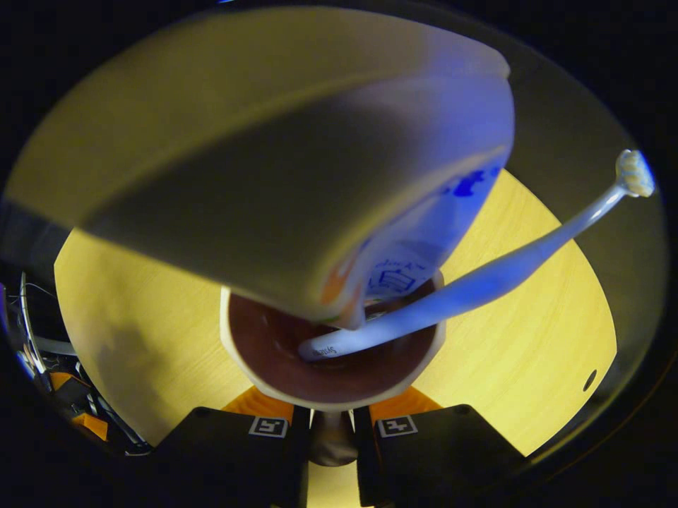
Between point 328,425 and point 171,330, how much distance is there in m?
0.221

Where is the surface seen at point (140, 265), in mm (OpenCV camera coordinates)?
(-265, 15, 216)

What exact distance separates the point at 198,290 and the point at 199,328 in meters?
0.046

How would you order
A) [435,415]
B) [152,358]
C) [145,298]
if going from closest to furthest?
[435,415]
[152,358]
[145,298]

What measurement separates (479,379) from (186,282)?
338mm

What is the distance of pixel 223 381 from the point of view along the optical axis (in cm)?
17.1

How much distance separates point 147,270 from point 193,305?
9.9 centimetres

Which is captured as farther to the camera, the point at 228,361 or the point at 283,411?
the point at 228,361

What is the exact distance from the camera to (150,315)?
0.194m

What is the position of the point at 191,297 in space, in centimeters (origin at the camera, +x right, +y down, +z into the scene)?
(-15.9, 5.2, 20.2)

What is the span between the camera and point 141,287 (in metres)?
0.206

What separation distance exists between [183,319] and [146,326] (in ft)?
0.230

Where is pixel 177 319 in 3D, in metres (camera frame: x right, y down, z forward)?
(-0.177, 0.081, 0.194)

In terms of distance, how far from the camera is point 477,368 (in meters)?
0.172

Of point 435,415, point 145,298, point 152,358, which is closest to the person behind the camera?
point 435,415

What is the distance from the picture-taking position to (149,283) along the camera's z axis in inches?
8.17

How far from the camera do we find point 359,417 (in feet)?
0.210

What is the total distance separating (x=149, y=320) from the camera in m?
0.191

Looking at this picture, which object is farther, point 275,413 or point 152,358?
point 152,358

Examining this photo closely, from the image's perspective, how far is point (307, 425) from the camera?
6.0cm

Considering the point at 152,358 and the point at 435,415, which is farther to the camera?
the point at 152,358

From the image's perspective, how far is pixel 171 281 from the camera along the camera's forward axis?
0.209m
